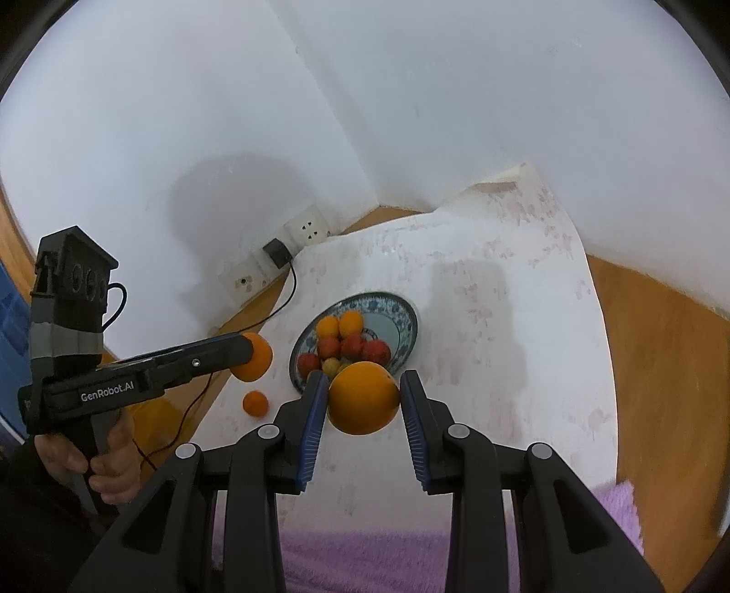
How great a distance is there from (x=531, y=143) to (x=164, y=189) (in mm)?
629

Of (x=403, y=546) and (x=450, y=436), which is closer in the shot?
(x=450, y=436)

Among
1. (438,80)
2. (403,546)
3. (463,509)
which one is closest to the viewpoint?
(463,509)

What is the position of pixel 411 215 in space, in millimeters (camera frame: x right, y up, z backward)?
(96, 182, -545)

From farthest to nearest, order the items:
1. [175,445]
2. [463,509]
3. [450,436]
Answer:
[175,445] > [450,436] > [463,509]

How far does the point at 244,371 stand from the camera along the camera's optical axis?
17.5 centimetres

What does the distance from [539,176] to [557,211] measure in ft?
0.176

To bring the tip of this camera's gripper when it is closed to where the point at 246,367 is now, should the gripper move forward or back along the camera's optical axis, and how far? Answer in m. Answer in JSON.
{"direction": "forward", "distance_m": 0.046}

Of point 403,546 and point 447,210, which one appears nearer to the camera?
point 403,546

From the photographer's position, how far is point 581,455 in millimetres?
152

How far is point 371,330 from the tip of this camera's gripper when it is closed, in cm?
23.7

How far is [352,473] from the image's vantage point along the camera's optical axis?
237 mm

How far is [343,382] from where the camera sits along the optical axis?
120mm

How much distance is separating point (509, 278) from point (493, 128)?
8.04 inches

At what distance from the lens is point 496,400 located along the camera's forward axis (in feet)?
0.754

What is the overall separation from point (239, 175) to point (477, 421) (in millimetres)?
586

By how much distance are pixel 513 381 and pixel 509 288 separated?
0.131 m

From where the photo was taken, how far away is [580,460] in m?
0.150

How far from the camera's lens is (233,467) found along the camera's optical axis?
61 millimetres

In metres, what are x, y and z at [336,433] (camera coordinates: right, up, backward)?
(-0.029, -0.137, -0.278)

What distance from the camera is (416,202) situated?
0.564 metres

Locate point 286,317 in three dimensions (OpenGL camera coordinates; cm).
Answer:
(-14.0, -2.1, -49.2)

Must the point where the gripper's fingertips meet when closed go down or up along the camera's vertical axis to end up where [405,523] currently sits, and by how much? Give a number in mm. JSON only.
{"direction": "down", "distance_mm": 145}

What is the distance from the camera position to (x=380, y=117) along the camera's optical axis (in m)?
0.441

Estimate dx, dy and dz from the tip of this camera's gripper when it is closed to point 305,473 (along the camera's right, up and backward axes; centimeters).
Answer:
(-1.8, -1.3, 5.9)

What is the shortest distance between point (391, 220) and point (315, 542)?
58.9 centimetres
